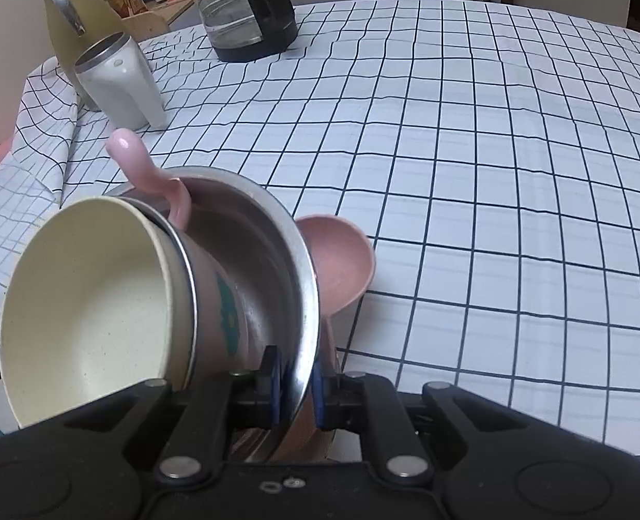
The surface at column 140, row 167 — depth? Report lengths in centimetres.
Looks like 15.0 cm.
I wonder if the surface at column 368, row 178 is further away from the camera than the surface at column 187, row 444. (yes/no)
yes
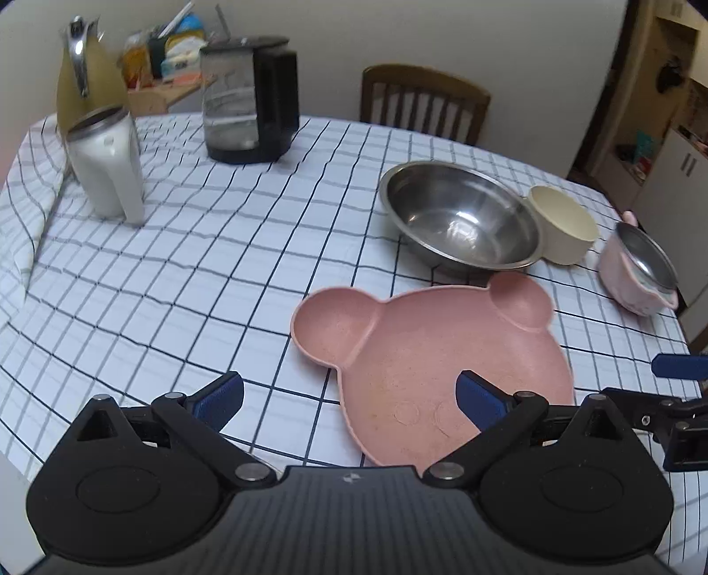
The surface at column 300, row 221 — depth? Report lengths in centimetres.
Looks like 35.8 cm.
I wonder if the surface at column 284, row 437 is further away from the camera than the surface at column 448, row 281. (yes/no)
no
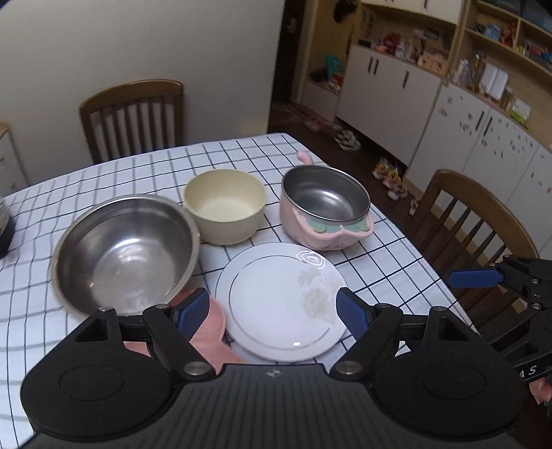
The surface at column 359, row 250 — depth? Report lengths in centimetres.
Looks like 36.3 cm.
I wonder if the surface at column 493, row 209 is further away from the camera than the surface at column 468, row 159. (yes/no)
no
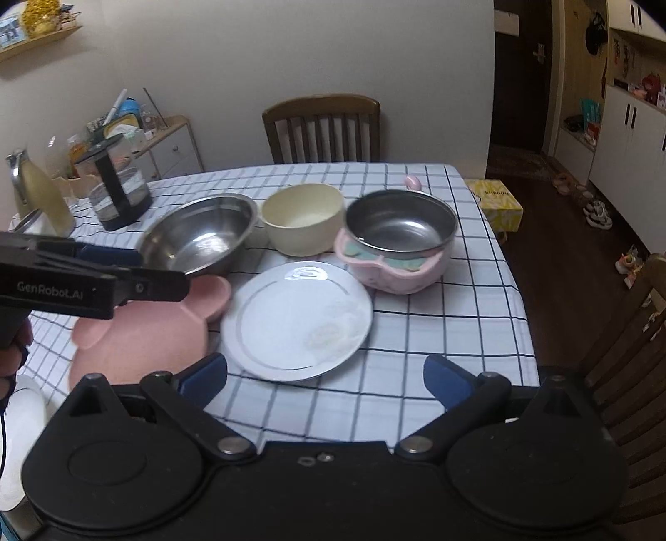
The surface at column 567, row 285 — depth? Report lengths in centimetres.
Looks like 120.4 cm.
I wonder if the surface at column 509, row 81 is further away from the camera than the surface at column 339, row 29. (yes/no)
yes
